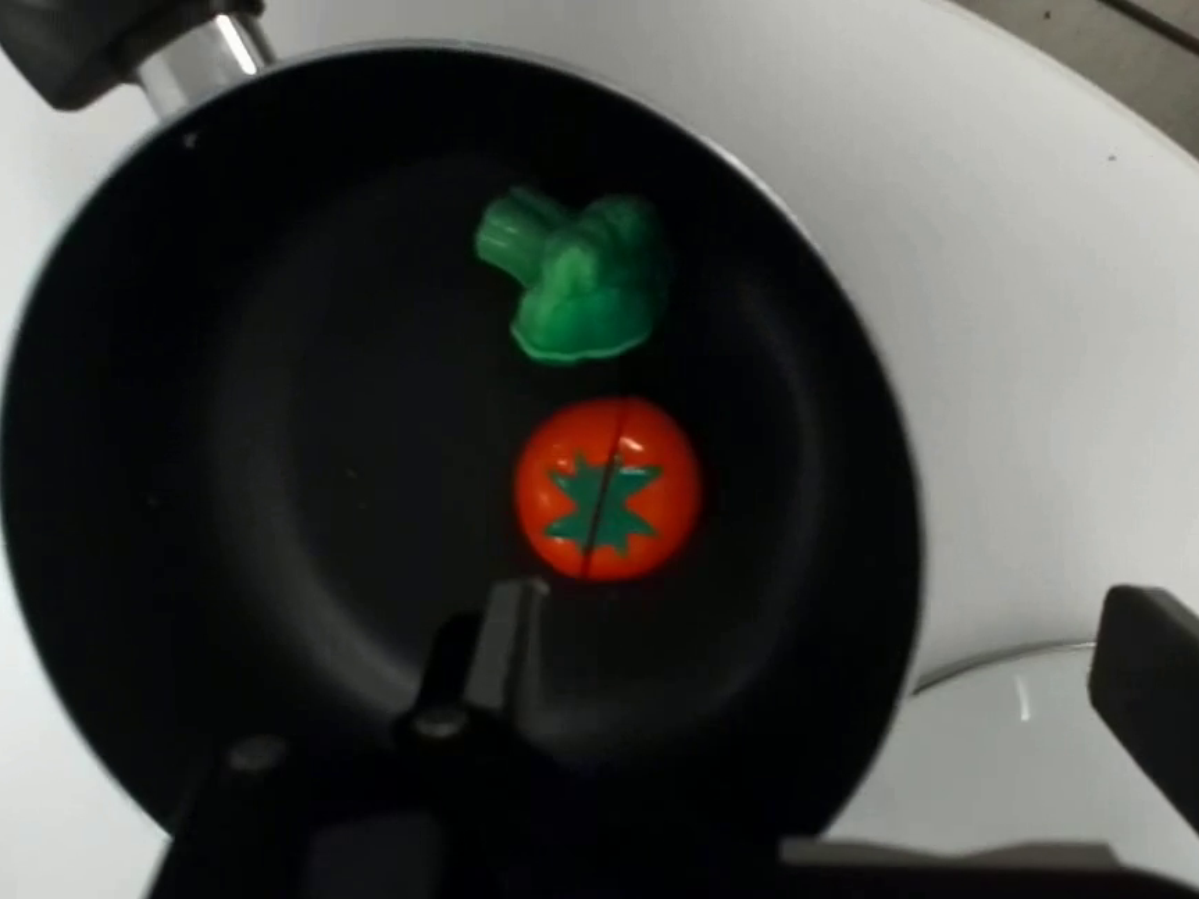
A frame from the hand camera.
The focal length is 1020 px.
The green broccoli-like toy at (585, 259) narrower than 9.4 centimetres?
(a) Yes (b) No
(a)
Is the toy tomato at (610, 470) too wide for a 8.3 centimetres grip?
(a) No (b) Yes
(a)
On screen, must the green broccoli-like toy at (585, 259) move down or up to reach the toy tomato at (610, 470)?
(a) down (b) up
(a)
